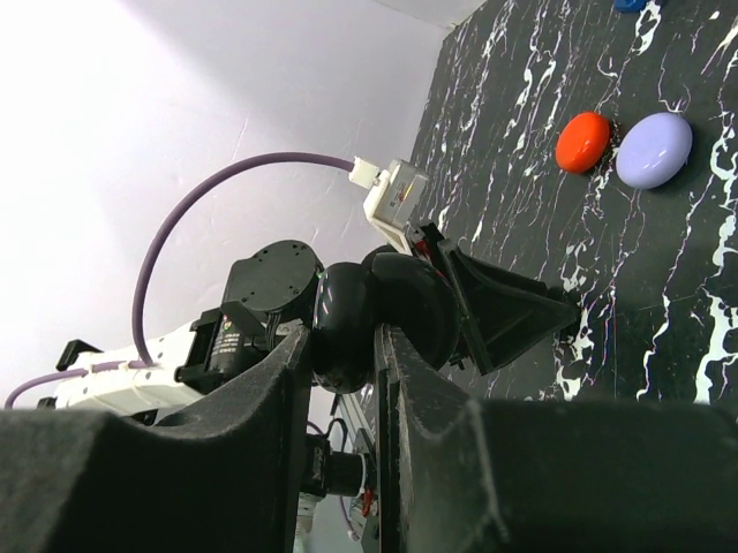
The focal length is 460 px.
Q1. Answer this for the image: the spot at pixel [295, 190] closer to the camera than the spot at pixel [662, 343]?
A1. no

Q2. How far from the camera would you say the spot at pixel [575, 283] is, in millimetres? Tell me briefly.
A2. Approximately 353 mm.

Q3. By how much does the camera's distance to the spot at pixel [411, 154] exceed its distance to the spot at pixel [575, 357], in millimetres? Tell me briefly.
A3. Around 583 mm, I think.

Q4. Find the distance between the spot at pixel [549, 464] and the camera. I need it in millimetres. Tell me briefly.
A4. Around 31 mm.

Q5. Tell me the distance between the camera and the spot at pixel [84, 317]. I need it in millimetres. Tell me briefly.
A5. The spot at pixel [84, 317] sits about 837 mm away.

Q6. For the log: distance between the spot at pixel [411, 154] and the spot at pixel [662, 343], in millimetres? Tell me briefly.
A6. 718 mm or so.

